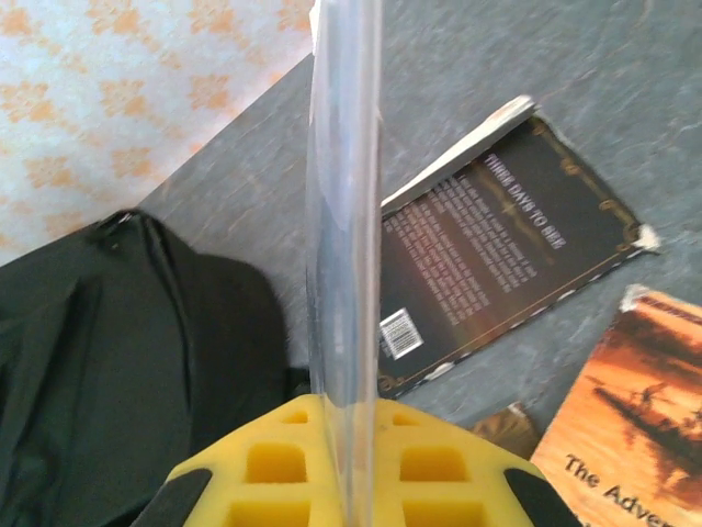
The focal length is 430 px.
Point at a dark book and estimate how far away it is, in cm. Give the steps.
Position in the image: (508, 224)
Endpoints: (430, 166), (522, 322)
Size in pixels = sqrt((522 - 430)^2 + (322 - 166)^2) = 181 px
Real size ≈ 13.6 cm
Distance = focal length * real size / size in pixels = 430 * 13.6 / 181 = 32.3 cm
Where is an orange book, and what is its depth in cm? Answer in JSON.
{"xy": [620, 449], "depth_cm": 21.8}
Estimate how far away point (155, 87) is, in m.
0.489
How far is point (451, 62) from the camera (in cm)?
39.2
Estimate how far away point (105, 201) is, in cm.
58.4
